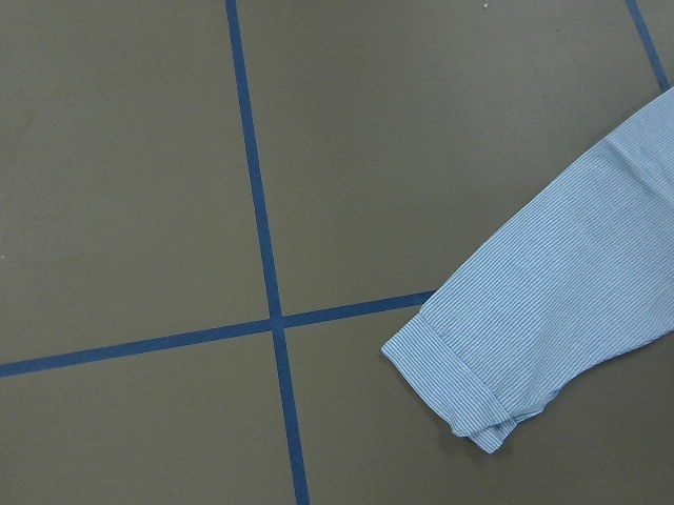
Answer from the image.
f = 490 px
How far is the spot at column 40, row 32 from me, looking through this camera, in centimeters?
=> roughly 46 cm
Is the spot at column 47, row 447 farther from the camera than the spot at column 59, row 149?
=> no
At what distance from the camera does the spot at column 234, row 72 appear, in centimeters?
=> roughly 46 cm
